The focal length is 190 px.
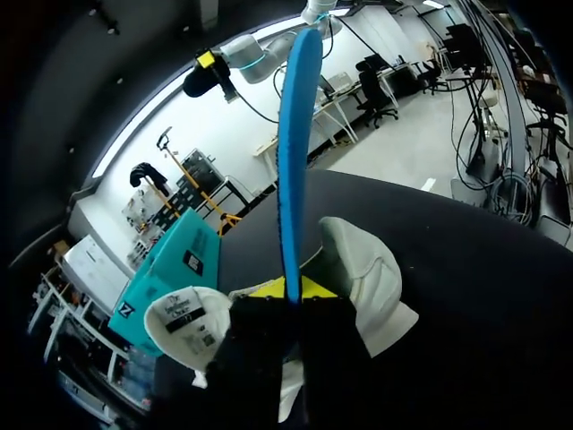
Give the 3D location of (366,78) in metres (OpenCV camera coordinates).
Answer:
(1.253, -2.181, 2.352)

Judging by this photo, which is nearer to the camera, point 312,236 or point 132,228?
point 312,236

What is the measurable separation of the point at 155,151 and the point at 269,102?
203.6 cm

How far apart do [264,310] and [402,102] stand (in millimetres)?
4330

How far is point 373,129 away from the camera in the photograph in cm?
273.3

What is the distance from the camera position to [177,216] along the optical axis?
7.696 ft

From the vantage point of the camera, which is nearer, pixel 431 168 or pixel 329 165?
pixel 431 168

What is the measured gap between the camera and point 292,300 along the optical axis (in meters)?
0.090

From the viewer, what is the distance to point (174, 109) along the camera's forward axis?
7.494ft

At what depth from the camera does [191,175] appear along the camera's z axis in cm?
237.6

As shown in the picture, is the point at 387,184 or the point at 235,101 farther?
the point at 235,101

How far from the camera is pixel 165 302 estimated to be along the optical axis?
0.103 m

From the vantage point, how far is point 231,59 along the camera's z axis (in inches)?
16.25

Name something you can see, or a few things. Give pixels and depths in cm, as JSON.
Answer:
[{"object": "shoe", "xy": [362, 273], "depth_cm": 10.8}, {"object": "insole", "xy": [297, 152], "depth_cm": 8.1}]

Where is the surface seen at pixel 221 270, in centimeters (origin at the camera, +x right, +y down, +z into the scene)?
(-17.7, 15.2, 44.7)

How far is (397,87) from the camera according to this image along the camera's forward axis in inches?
122.41

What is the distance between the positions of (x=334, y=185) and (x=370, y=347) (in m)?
0.353

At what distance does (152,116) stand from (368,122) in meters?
3.754
